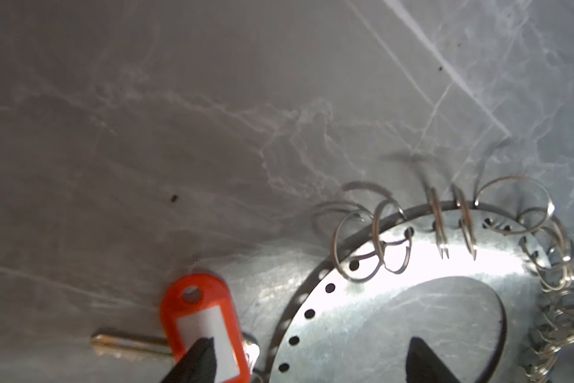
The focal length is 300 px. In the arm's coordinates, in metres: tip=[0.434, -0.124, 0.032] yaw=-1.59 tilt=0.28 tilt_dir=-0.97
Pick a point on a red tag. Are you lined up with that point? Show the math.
Red tag: at (191, 315)
Where the gripper would land: (297, 316)
Error right in the picture ~ -0.035 m
Error up in the picture ~ 0.010 m
Picture right, in the arm's axes = (cos(yaw), sin(yaw)) = (cos(-1.59), sin(-1.59)) = (-0.019, -1.000)
Picture up, in the arm's axes = (-sin(yaw), cos(yaw)) = (1.000, -0.019)
Move = error right * picture right + error up * picture up = -0.035 * (-0.019, -1.000) + 0.010 * (1.000, -0.019) = (0.011, 0.035) m
Goal = tip + move = (0.434, -0.124) + (0.011, 0.035) = (0.445, -0.089) m
Distance to move = sqrt(0.011**2 + 0.035**2) = 0.037 m
Lined up (within 0.02 m)? 0.037 >= 0.02, so no
